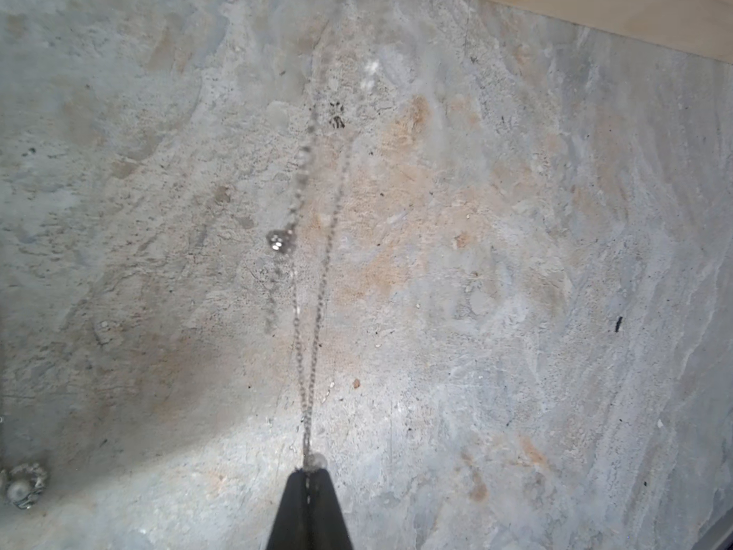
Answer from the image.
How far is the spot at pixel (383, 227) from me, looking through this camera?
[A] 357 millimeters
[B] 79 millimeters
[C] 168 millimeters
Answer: C
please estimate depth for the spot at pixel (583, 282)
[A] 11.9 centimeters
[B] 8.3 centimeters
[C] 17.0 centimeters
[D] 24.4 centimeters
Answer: D
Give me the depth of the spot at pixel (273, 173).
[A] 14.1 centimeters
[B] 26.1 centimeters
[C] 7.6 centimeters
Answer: A
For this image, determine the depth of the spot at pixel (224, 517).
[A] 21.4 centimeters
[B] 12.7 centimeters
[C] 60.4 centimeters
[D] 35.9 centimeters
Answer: B
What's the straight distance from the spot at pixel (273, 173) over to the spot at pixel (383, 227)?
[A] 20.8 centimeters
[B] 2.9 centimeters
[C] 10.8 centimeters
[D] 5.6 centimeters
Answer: D
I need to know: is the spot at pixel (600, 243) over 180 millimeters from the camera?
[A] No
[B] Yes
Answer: B
